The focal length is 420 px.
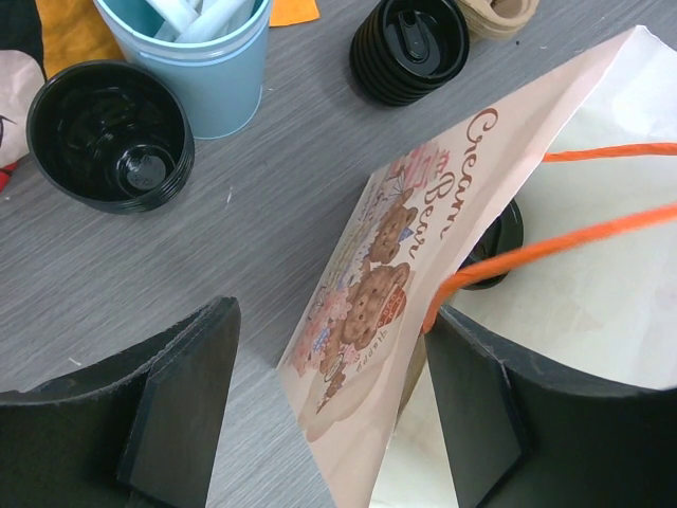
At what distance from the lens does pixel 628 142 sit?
190 millimetres

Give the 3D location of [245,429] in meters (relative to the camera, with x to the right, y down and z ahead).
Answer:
(-0.084, 0.155, 0.372)

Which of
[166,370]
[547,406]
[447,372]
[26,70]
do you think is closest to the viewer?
[547,406]

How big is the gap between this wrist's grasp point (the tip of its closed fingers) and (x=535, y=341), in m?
0.154

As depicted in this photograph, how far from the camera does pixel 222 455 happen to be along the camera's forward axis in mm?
365

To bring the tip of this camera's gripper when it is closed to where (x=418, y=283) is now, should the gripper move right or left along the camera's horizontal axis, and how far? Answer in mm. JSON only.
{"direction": "right", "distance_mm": 32}

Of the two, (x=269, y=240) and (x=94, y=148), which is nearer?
(x=94, y=148)

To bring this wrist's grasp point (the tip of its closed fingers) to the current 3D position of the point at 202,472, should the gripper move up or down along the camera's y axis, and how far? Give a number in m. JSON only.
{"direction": "down", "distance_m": 0.040}

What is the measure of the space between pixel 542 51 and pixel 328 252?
0.343 meters

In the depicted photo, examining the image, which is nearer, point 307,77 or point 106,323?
point 106,323

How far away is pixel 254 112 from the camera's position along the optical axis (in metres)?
0.387

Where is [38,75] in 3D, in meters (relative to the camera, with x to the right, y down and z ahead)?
(-0.212, -0.127, 0.290)

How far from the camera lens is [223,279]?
37.4cm

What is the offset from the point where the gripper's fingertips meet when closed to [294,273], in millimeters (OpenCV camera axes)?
(-39, -2, 241)

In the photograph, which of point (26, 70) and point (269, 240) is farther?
point (269, 240)

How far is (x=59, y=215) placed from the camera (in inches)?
13.63

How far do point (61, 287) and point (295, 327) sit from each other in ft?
0.656

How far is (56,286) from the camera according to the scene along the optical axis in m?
0.343

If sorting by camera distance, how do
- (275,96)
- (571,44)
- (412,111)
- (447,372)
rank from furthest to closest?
(571,44)
(412,111)
(275,96)
(447,372)

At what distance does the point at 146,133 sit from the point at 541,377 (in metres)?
0.332

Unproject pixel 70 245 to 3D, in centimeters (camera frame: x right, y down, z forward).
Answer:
(-22.7, -0.9, 34.7)

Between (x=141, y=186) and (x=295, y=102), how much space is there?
0.536 ft

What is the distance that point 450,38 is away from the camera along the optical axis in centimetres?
37.2

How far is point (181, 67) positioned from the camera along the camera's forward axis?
0.247 m

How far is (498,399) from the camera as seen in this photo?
83 mm

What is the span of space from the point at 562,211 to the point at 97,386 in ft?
0.808

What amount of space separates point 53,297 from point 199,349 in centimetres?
31.0
